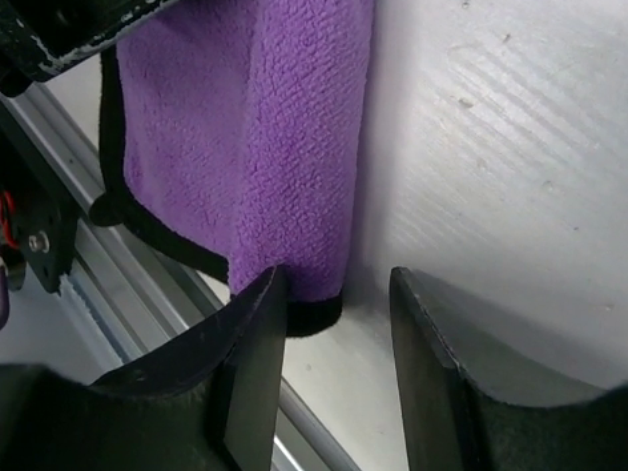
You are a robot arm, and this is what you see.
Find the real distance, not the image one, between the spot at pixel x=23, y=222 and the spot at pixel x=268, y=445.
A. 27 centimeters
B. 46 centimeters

A

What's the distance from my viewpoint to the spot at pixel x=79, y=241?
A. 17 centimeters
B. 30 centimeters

B

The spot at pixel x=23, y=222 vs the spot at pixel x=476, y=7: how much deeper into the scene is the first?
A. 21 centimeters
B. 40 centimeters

A

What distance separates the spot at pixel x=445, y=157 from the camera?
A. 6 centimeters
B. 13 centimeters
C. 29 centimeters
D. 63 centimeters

B

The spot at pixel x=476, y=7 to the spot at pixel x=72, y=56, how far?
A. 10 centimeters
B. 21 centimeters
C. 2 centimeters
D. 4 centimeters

A

